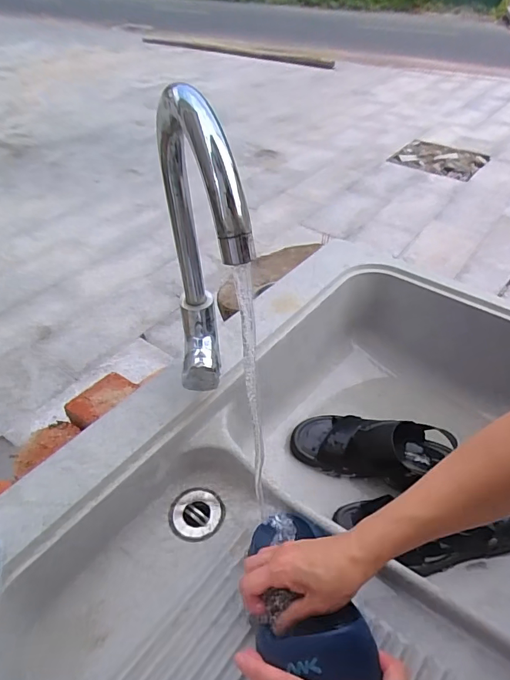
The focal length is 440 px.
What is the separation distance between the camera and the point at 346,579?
0.37m

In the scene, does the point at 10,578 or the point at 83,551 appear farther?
the point at 83,551

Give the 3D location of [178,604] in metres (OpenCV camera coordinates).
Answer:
(-0.079, 0.271, 0.448)

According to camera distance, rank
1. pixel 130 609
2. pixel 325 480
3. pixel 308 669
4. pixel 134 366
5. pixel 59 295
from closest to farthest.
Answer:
1. pixel 308 669
2. pixel 130 609
3. pixel 325 480
4. pixel 134 366
5. pixel 59 295

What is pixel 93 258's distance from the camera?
2.00 meters

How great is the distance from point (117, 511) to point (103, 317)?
1.33 meters

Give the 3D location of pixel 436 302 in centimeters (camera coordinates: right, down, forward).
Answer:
(30.9, -6.3, 74.2)

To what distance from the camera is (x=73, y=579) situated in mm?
452

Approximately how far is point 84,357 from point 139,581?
1220mm

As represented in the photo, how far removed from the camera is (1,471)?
1.27 meters

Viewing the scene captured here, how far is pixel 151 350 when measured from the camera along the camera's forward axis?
1.62 metres

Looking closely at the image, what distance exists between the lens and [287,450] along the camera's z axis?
683 mm

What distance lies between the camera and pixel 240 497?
0.54 metres

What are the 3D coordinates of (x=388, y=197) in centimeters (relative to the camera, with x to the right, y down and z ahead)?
(73.9, -79.5, 242.6)

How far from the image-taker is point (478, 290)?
1866mm

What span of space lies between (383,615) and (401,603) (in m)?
0.02

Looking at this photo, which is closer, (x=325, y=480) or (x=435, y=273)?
(x=325, y=480)

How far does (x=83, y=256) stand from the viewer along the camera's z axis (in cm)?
199.5

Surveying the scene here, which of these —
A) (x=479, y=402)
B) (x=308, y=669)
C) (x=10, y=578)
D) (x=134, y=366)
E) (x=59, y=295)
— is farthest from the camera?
(x=59, y=295)

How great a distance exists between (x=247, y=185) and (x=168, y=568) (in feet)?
7.51

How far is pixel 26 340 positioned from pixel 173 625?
1.46 meters

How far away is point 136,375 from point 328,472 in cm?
103.8

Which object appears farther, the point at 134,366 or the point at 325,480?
the point at 134,366
